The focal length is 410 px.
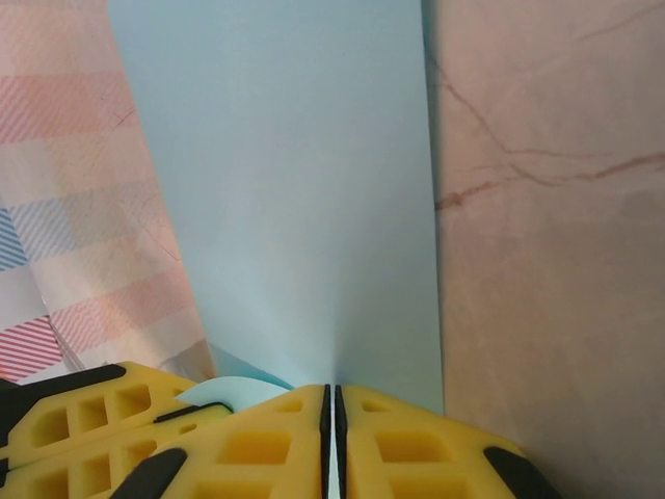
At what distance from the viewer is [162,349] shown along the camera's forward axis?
0.20 meters

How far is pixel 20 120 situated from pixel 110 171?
0.563ft

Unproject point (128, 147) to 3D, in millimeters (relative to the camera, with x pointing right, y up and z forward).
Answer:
(-70, 37, 143)

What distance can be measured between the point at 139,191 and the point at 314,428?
116 millimetres

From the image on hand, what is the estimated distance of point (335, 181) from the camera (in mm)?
73

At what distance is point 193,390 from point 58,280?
13.52 inches

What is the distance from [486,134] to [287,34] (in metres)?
0.04

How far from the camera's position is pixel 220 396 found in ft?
0.45

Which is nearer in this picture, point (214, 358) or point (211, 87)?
point (211, 87)

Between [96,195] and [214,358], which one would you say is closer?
[214,358]

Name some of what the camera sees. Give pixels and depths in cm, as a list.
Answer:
- paper [301, 187]: 8.0 cm

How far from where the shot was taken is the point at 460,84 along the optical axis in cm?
5.1

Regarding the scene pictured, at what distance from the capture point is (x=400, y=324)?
0.239ft

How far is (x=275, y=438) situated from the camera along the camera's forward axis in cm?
6.8

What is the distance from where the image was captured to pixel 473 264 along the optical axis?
0.192 ft

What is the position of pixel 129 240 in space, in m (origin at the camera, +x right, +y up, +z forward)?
(-0.087, 0.005, 0.178)

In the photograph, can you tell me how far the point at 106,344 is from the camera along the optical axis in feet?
1.03

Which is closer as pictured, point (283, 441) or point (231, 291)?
point (283, 441)
